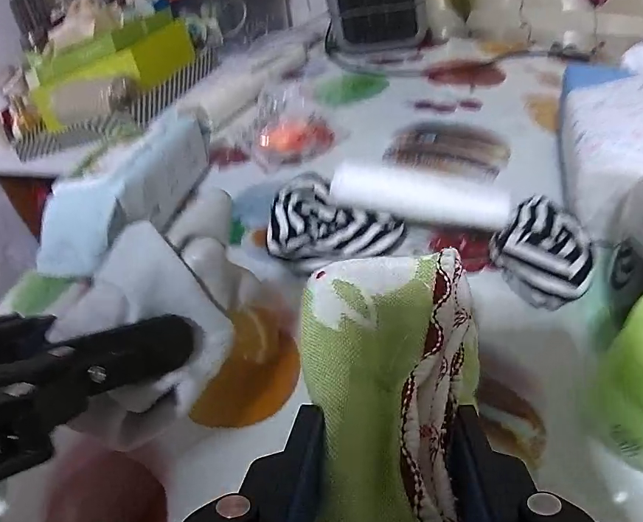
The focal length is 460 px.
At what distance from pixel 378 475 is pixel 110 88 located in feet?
1.92

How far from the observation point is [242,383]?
21.5 centimetres

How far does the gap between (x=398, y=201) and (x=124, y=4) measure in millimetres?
752

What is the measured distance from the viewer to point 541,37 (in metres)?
0.52

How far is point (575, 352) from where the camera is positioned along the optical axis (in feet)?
0.59

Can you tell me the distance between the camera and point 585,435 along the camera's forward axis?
15.2 centimetres

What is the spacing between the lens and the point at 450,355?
11.1 cm

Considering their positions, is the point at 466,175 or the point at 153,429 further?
the point at 466,175

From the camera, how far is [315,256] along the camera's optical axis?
26.0 cm

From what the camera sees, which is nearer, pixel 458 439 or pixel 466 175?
pixel 458 439

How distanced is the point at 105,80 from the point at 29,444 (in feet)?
1.87

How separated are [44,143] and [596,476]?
2.607 ft

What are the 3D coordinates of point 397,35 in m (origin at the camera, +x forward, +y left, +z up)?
(0.520, -0.086, 0.287)

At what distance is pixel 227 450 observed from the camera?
0.19 meters

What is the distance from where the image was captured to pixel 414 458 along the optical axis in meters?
0.09

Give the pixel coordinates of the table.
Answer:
[400,165]

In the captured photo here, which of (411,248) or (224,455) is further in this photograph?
(411,248)

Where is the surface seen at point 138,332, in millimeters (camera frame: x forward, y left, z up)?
(134, 58, -21)
